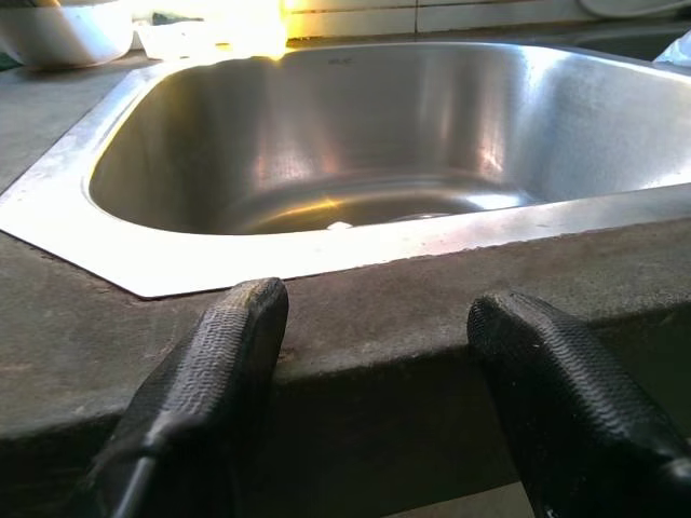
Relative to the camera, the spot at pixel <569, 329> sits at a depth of 7 centimetres.
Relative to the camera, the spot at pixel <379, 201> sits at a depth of 60 centimetres.
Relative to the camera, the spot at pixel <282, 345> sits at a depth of 10 centimetres.
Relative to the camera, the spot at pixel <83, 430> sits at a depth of 9 centimetres.
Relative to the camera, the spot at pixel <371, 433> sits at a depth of 11 centimetres.
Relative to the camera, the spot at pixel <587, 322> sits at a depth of 11 centimetres.
